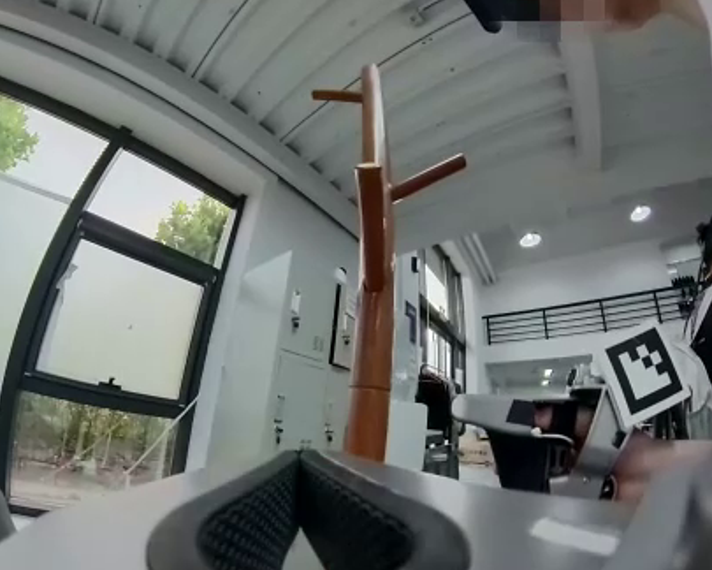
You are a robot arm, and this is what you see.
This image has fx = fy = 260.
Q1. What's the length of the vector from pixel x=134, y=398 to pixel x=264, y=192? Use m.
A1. 1.513

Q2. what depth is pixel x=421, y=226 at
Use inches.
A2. 100.7

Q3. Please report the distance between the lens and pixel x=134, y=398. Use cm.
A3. 97.7

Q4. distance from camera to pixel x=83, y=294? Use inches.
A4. 35.5

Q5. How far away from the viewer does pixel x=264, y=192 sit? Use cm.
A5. 172.6

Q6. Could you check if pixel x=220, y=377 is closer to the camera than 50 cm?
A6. Nope

